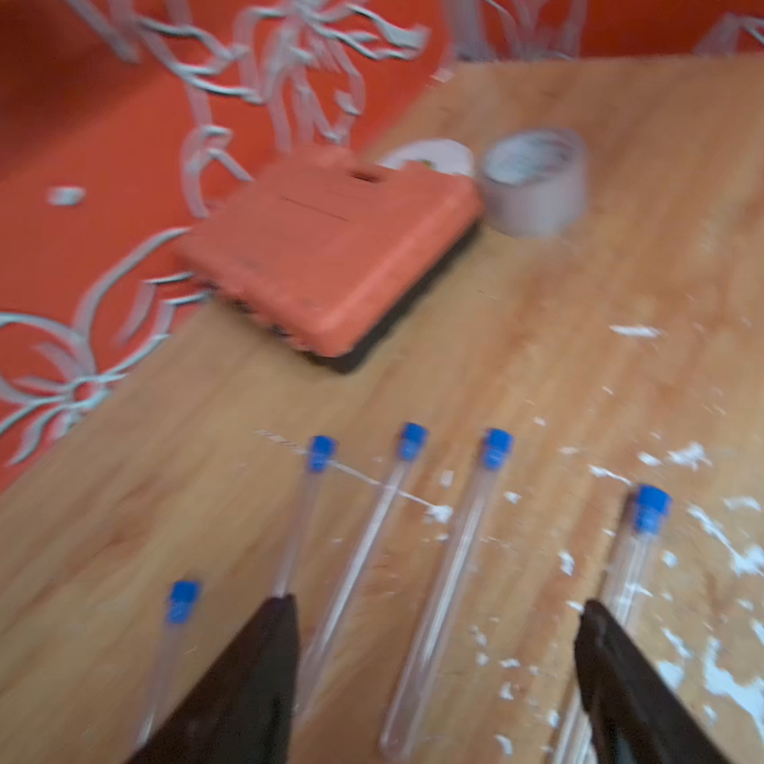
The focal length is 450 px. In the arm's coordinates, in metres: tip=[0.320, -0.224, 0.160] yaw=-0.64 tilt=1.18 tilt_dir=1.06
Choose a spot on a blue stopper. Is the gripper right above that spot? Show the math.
Blue stopper: at (496, 438)
Spot straight below the gripper: (536, 704)
Gap right in the image ≈ -0.006 m
Gap up in the image ≈ 0.127 m
Image right, in the arm's axes = (cos(yaw), sin(yaw)) = (cos(-0.64), sin(-0.64)) = (0.802, -0.597)
Image up, in the arm's axes = (-sin(yaw), cos(yaw)) = (0.597, 0.802)
Move = gap right × image right + gap up × image up = -0.006 × (0.802, -0.597) + 0.127 × (0.597, 0.802) = (0.071, 0.105) m
Target = tip + move = (0.320, -0.224) + (0.071, 0.105) = (0.391, -0.119) m
Length of the move = √(0.071² + 0.105²) = 0.127 m
Lined up (within 0.02 m)? 0.127 ≥ 0.02, so no
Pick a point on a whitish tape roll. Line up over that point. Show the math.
Whitish tape roll: at (533, 177)
Spot straight below the gripper: (536, 704)
Gap right in the image ≈ 0.049 m
Gap up in the image ≈ 0.344 m
Image right, in the arm's axes = (cos(yaw), sin(yaw)) = (cos(-0.64), sin(-0.64)) = (0.802, -0.597)
Image up, in the arm's axes = (-sin(yaw), cos(yaw)) = (0.597, 0.802)
Move = gap right × image right + gap up × image up = 0.049 × (0.802, -0.597) + 0.344 × (0.597, 0.802) = (0.245, 0.247) m
Target = tip + move = (0.320, -0.224) + (0.245, 0.247) = (0.565, 0.023) m
Length of the move = √(0.245² + 0.247²) = 0.348 m
Lined up before the move (within 0.02 m)? 0.348 ≥ 0.02, so no
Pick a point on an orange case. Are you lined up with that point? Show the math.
Orange case: at (326, 239)
Spot straight below the gripper: (536, 704)
Gap right in the image ≈ -0.129 m
Gap up in the image ≈ 0.305 m
Image right, in the arm's axes = (cos(yaw), sin(yaw)) = (cos(-0.64), sin(-0.64)) = (0.802, -0.597)
Image up, in the arm's axes = (-sin(yaw), cos(yaw)) = (0.597, 0.802)
Move = gap right × image right + gap up × image up = -0.129 × (0.802, -0.597) + 0.305 × (0.597, 0.802) = (0.079, 0.322) m
Target = tip + move = (0.320, -0.224) + (0.079, 0.322) = (0.399, 0.098) m
Length of the move = √(0.079² + 0.322²) = 0.332 m
Lined up (within 0.02 m)? 0.332 ≥ 0.02, so no
